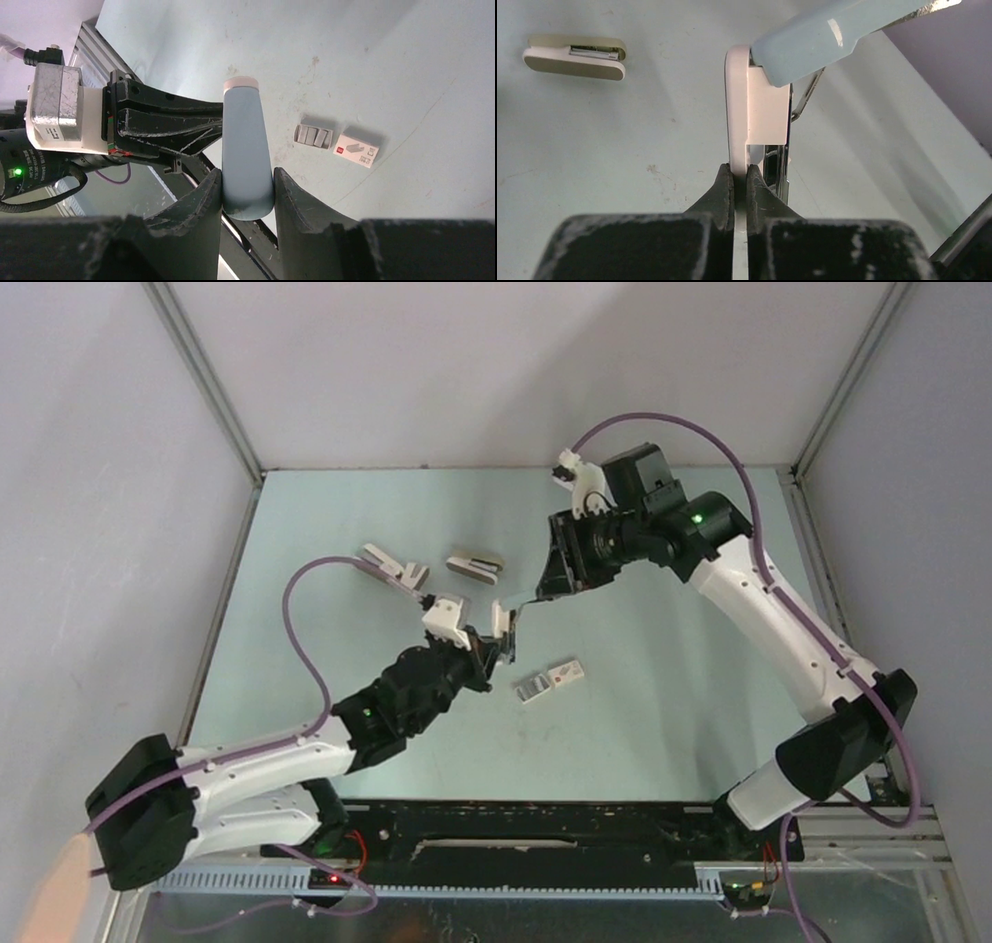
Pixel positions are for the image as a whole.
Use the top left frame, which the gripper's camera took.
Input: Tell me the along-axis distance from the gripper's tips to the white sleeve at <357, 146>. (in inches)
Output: 5.3 inches
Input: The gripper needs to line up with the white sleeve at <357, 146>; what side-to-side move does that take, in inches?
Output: right by 6.0 inches
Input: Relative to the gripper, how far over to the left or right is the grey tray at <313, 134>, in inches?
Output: right by 3.9 inches
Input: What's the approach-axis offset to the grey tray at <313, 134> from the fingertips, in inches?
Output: 6.6 inches
